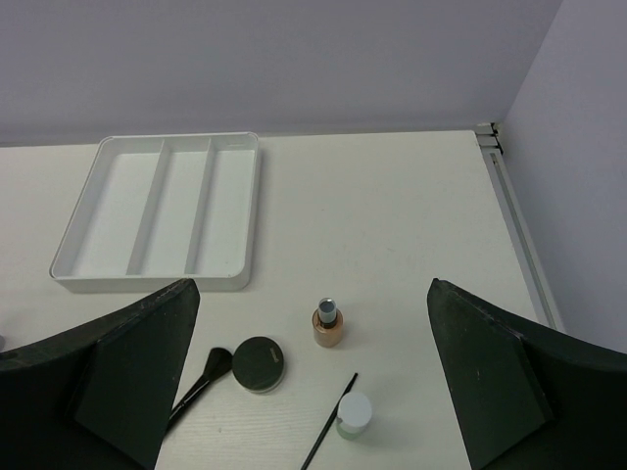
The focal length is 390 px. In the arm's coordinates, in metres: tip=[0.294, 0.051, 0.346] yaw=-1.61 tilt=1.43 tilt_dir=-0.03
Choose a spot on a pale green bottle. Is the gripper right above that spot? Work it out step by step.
Pale green bottle: at (353, 414)
Going straight down, the gripper lands at: (325, 417)
Error right in the picture ≈ 0.027 m
Error up in the picture ≈ -0.013 m
Picture right, in the arm's axes = (cos(yaw), sin(yaw)) = (cos(-1.61), sin(-1.61)) = (-0.039, -0.999)
Picture up, in the arm's axes = (-sin(yaw), cos(yaw)) = (0.999, -0.039)
Move = error right × picture right + error up × picture up = 0.027 × (-0.039, -0.999) + (-0.013) × (0.999, -0.039) = (-0.014, -0.026) m
New position = tip + move = (0.294, 0.051) + (-0.014, -0.026) = (0.280, 0.025) m
Length of the move = √((-0.014)² + (-0.026)²) = 0.030 m
Lined up (within 0.02 m)? 0.030 ≥ 0.02, so no
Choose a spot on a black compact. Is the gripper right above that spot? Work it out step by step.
Black compact: at (259, 363)
Going straight down, the gripper lands at: (325, 417)
Error right in the picture ≈ -0.077 m
Error up in the picture ≈ 0.055 m
Picture right, in the arm's axes = (cos(yaw), sin(yaw)) = (cos(-1.61), sin(-1.61)) = (-0.039, -0.999)
Picture up, in the arm's axes = (-sin(yaw), cos(yaw)) = (0.999, -0.039)
Move = error right × picture right + error up × picture up = -0.077 × (-0.039, -0.999) + 0.055 × (0.999, -0.039) = (0.058, 0.075) m
New position = tip + move = (0.294, 0.051) + (0.058, 0.075) = (0.352, 0.126) m
Length of the move = √(0.058² + 0.075²) = 0.095 m
Lined up (within 0.02 m)? 0.095 ≥ 0.02, so no
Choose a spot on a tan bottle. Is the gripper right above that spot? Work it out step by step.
Tan bottle: at (327, 326)
Going straight down, the gripper lands at: (325, 417)
Error right in the picture ≈ 0.005 m
Error up in the picture ≈ 0.087 m
Picture right, in the arm's axes = (cos(yaw), sin(yaw)) = (cos(-1.61), sin(-1.61)) = (-0.039, -0.999)
Picture up, in the arm's axes = (-sin(yaw), cos(yaw)) = (0.999, -0.039)
Move = error right × picture right + error up × picture up = 0.005 × (-0.039, -0.999) + 0.087 × (0.999, -0.039) = (0.087, -0.008) m
New position = tip + move = (0.294, 0.051) + (0.087, -0.008) = (0.381, 0.043) m
Length of the move = √(0.087² + (-0.008)²) = 0.087 m
Lined up (within 0.02 m)? 0.087 ≥ 0.02, so no
